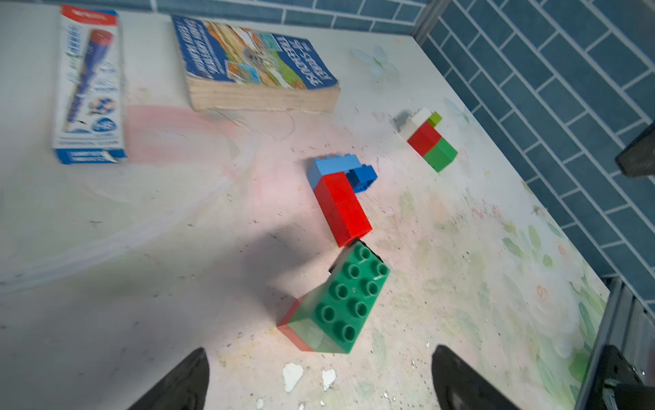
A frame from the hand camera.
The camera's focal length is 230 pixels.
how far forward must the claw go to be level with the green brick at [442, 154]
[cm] 32.6
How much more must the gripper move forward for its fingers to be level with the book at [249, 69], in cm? 27.7
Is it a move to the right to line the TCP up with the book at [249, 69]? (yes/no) no
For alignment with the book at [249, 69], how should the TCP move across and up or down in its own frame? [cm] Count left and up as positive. 9.0, 11.5
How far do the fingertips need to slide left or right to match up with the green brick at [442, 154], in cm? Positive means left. -20.5
